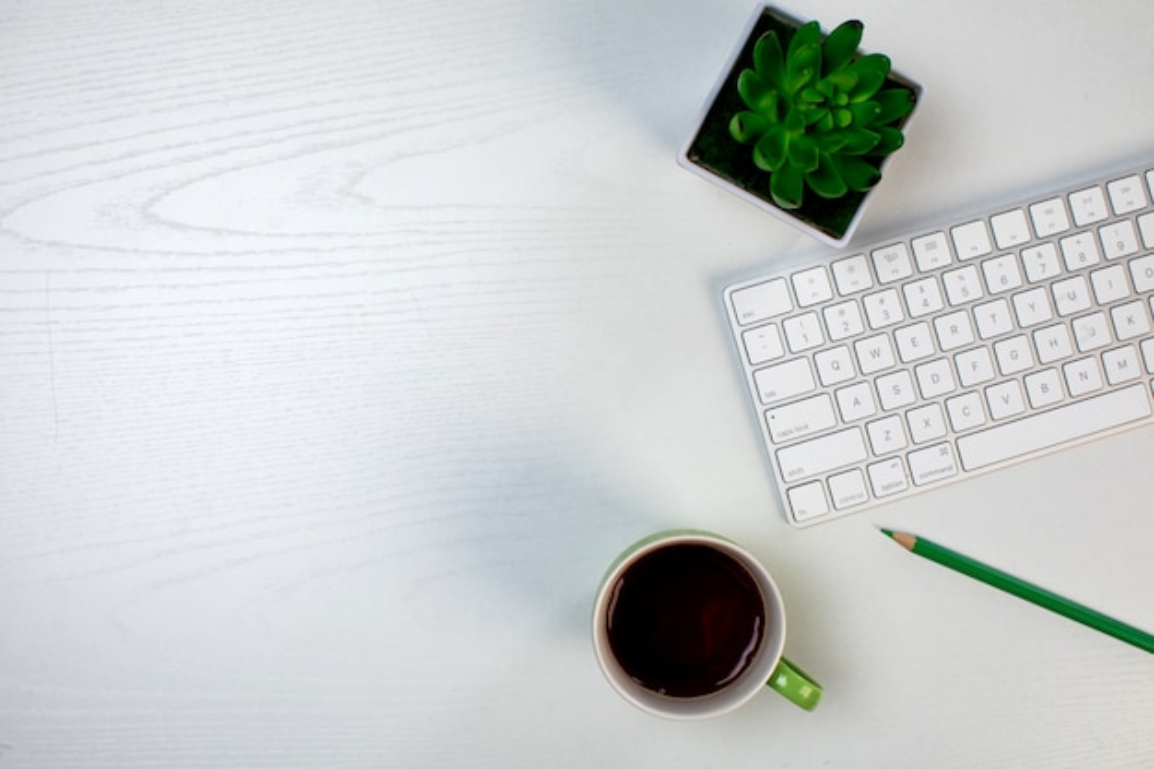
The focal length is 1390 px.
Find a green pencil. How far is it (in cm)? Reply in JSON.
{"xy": [1022, 589], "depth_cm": 64.9}
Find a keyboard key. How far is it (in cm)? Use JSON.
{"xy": [821, 454], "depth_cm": 64.5}
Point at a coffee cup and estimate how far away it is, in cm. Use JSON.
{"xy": [694, 627], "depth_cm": 64.6}
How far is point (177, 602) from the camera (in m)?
0.66
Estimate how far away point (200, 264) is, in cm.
65.1
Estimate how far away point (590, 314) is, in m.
0.66
